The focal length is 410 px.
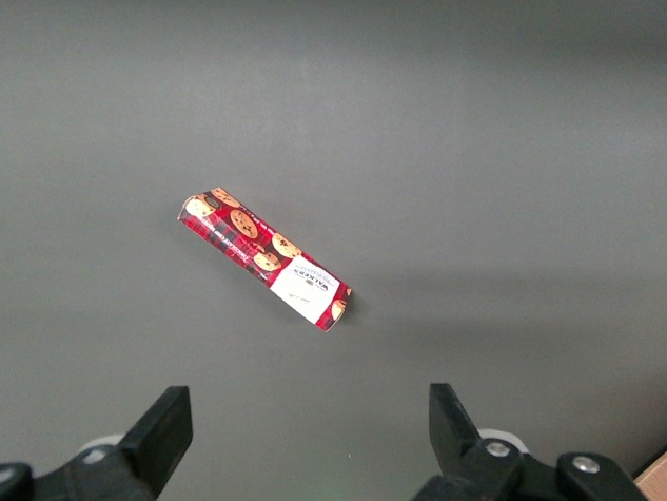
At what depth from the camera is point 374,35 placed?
509 millimetres

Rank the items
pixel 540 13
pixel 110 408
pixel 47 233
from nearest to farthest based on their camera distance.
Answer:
pixel 540 13 < pixel 47 233 < pixel 110 408

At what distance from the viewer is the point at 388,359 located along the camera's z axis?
0.601 metres

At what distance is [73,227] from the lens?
0.559m

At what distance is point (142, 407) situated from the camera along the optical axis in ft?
2.148

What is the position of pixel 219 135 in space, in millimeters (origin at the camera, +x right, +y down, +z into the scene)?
(-149, -150, 536)

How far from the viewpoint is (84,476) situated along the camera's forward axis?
8.9 cm

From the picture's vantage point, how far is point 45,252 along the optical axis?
1.855 feet

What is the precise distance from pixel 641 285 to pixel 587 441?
26.8cm

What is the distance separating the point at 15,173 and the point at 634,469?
1.040 meters

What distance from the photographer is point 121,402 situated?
61.8 centimetres

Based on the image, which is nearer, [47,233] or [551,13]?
[551,13]

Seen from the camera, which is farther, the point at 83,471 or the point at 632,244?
the point at 632,244

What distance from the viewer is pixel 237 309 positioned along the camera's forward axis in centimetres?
58.4

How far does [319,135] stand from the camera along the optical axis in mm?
536

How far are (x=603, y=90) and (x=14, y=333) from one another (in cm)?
87.5

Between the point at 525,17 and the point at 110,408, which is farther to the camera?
the point at 110,408

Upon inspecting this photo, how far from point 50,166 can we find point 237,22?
0.311 m

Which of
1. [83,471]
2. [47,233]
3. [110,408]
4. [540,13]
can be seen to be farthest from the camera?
[110,408]

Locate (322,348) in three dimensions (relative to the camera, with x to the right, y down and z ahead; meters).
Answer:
(-0.015, 0.143, 0.596)

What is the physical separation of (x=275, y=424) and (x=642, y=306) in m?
0.567

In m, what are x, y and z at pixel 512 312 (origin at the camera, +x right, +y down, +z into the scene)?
(0.258, 0.090, 0.584)

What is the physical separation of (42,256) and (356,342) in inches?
17.95
